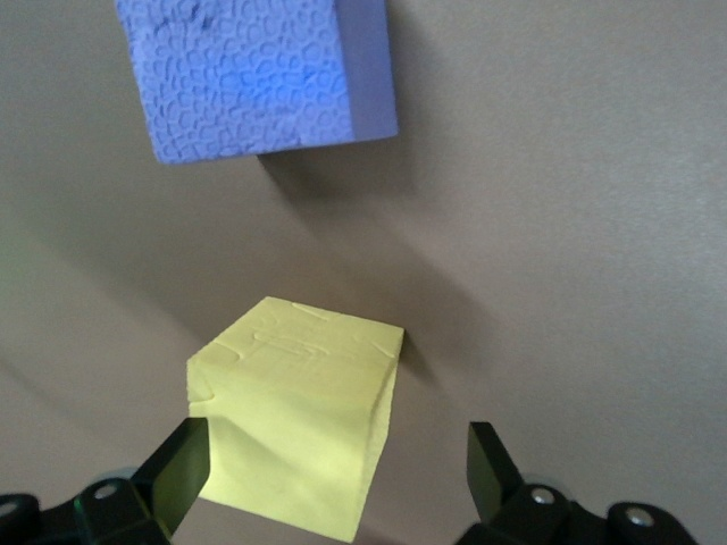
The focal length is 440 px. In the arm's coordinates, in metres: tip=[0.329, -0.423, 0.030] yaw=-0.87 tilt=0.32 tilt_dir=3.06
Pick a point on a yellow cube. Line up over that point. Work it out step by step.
Yellow cube: at (298, 421)
Going straight down, the gripper lands at: (339, 443)
Gap right in the picture ~ -0.006 m
Gap up in the picture ~ 0.024 m
Picture right, in the arm's axes = (cos(yaw), sin(yaw)) = (cos(-0.87), sin(-0.87)) = (0.645, -0.764)
Picture up, in the arm's axes = (-sin(yaw), cos(yaw)) = (0.764, 0.645)
Move = gap right * picture right + gap up * picture up = -0.006 * (0.645, -0.764) + 0.024 * (0.764, 0.645) = (0.014, 0.020) m
Goal = tip + move = (0.329, -0.423) + (0.014, 0.020) = (0.343, -0.403) m
Length of the move = sqrt(0.014**2 + 0.020**2) = 0.024 m
Lined up already (within 0.02 m)? 0.024 >= 0.02, so no
